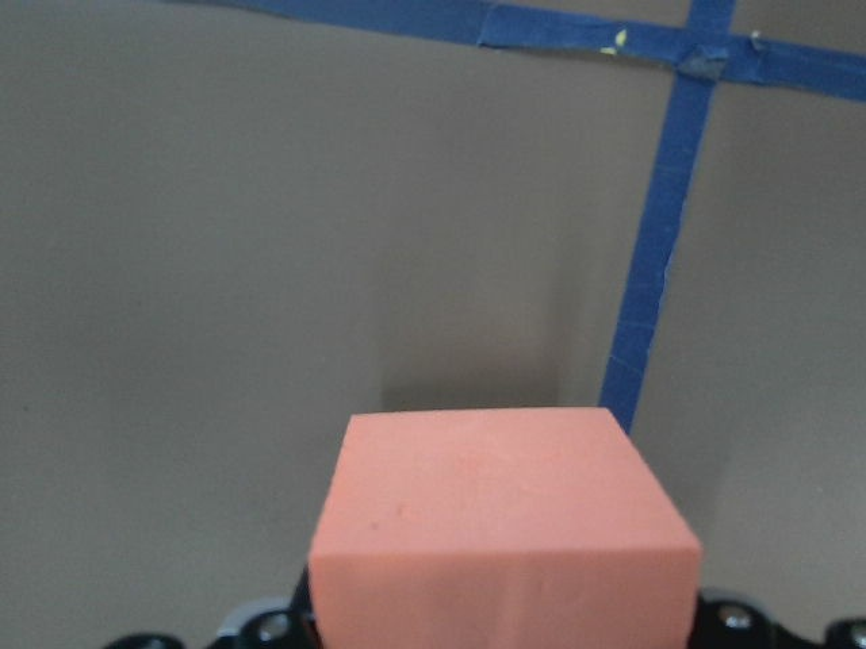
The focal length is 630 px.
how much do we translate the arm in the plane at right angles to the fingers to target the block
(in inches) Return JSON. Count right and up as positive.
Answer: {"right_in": 0.1, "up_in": 1.2}
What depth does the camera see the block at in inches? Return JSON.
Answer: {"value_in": 4.1}
